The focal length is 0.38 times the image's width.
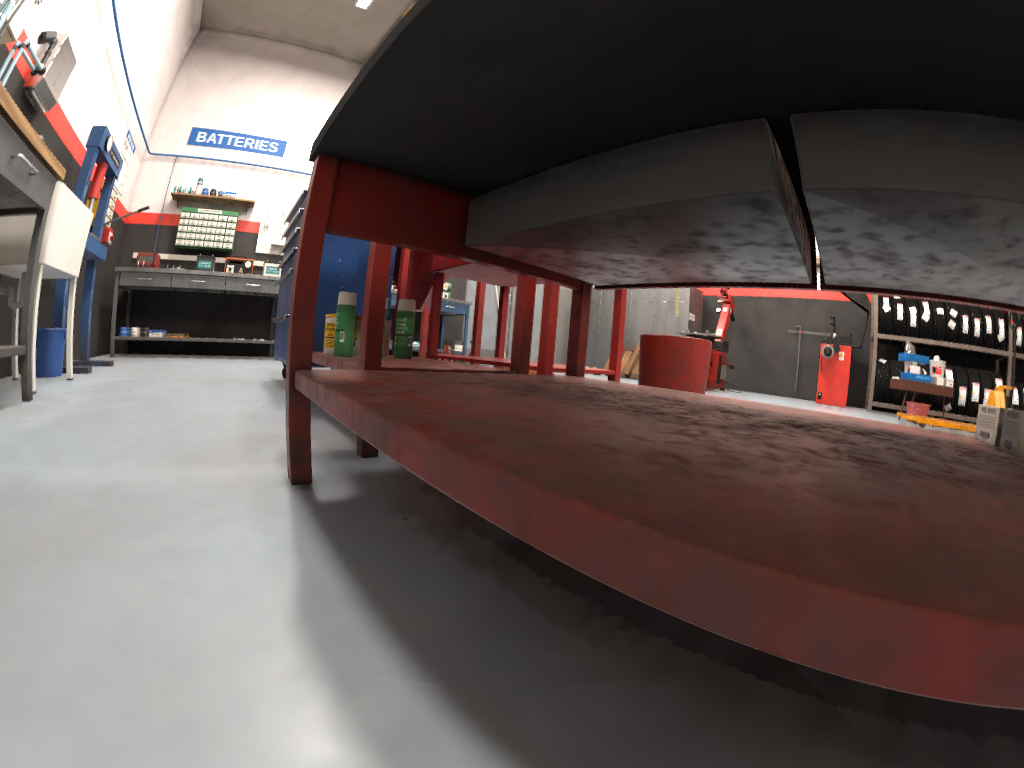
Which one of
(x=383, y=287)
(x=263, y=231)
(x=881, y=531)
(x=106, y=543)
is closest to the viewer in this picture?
(x=881, y=531)

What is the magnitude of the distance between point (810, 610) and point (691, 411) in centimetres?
40.7

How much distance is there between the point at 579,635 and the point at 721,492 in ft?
0.79

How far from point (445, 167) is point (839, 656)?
75.6 cm

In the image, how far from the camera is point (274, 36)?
2897 mm

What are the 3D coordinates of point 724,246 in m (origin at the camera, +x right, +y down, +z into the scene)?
(0.338, -0.219, 0.524)

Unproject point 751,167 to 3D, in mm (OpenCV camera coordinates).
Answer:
(265, -240, 323)

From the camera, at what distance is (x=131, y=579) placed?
0.22 m

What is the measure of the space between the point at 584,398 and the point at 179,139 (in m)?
5.34

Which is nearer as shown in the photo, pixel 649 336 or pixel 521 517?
pixel 521 517

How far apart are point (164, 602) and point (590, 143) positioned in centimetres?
77.7

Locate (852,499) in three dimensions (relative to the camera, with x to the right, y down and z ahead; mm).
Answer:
(169, 57, 133)

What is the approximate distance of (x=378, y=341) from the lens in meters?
0.78

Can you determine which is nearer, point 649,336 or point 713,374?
point 649,336

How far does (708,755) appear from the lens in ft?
0.49

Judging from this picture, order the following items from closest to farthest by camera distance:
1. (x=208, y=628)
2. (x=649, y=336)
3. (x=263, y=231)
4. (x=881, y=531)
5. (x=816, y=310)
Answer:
(x=881, y=531) < (x=208, y=628) < (x=649, y=336) < (x=263, y=231) < (x=816, y=310)

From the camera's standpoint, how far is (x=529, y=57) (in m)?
0.31

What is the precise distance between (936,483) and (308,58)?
6316 millimetres

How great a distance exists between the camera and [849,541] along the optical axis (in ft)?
0.30

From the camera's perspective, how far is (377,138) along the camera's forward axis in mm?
500

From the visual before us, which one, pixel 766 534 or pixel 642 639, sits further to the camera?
pixel 642 639

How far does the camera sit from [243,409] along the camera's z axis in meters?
1.09

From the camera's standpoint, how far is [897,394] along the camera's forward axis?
292.5 centimetres
